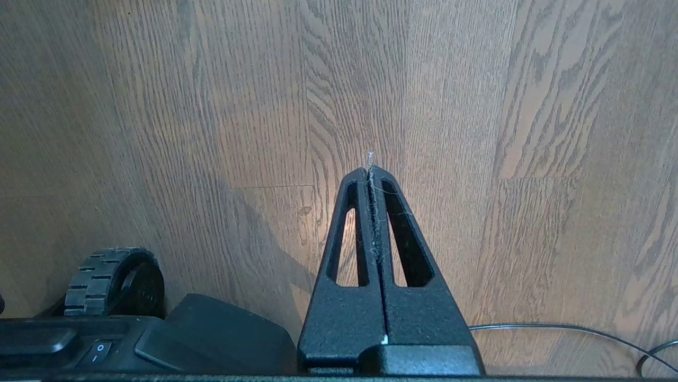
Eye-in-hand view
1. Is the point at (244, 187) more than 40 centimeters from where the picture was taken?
yes
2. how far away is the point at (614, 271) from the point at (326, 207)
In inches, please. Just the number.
18.4
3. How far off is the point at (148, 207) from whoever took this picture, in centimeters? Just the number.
50.1
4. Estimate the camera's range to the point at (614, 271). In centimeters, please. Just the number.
53.5
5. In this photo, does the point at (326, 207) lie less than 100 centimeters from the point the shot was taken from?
yes
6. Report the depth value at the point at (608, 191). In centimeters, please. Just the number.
48.0
